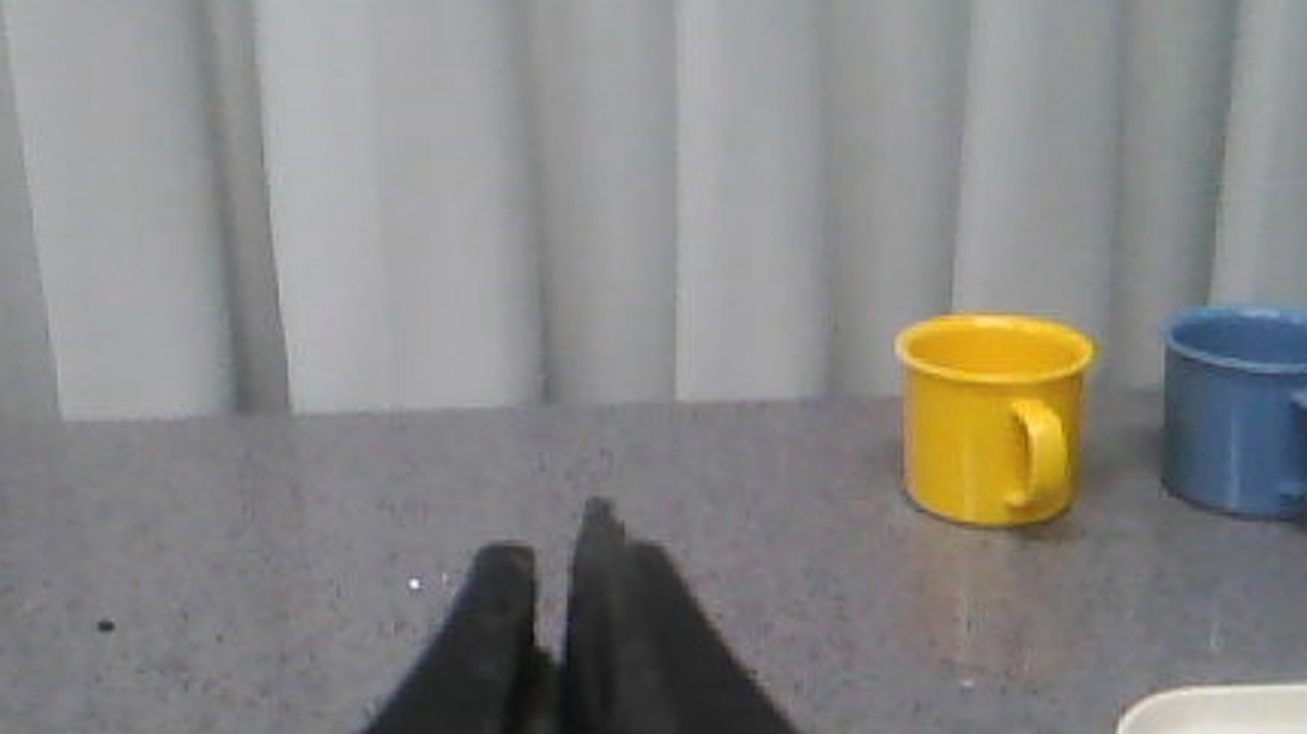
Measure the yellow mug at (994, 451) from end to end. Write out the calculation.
Physical size ~ 9.2 cm
Edges: (994, 316), (994, 526)
Apparent size = 526 - 316 = 210 px
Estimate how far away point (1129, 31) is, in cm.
70.3
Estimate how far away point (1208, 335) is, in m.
0.636
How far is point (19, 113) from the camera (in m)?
0.716
